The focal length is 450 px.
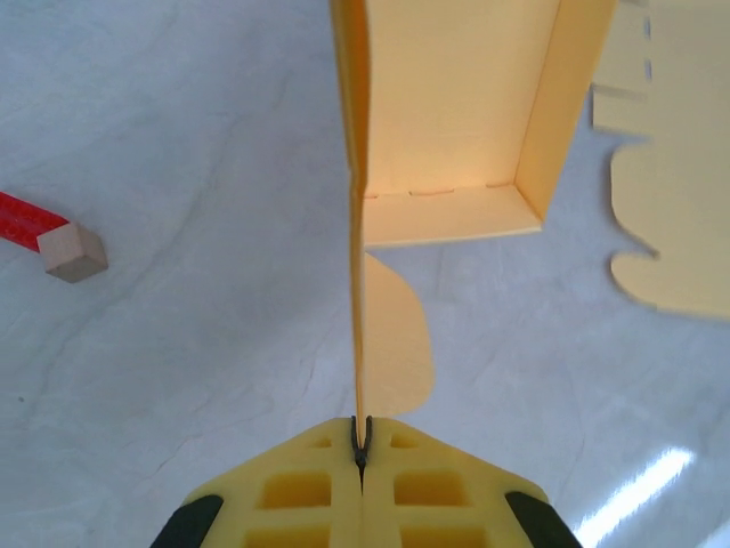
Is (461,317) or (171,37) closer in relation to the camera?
(461,317)

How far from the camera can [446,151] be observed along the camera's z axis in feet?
0.788

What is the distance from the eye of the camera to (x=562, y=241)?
331 mm

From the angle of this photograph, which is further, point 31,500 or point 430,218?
point 31,500

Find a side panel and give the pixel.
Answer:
(361, 343)

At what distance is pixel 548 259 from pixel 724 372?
0.135 m

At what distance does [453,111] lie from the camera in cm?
22.4

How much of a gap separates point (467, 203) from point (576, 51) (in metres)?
0.088

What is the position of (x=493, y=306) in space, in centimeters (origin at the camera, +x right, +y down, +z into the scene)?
(9.6, 2.2, 31.9)

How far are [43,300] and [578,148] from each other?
1.416ft

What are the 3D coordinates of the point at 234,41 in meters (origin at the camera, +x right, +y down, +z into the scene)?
(-0.112, -0.211, 0.402)

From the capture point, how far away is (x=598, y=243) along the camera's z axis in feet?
1.079

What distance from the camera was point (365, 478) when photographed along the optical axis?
6.6 cm

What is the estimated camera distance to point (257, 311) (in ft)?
1.073

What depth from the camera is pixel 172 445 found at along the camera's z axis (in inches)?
11.86

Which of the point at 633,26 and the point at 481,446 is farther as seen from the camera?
the point at 633,26

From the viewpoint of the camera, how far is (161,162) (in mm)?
368

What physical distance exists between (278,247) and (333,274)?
0.157 ft
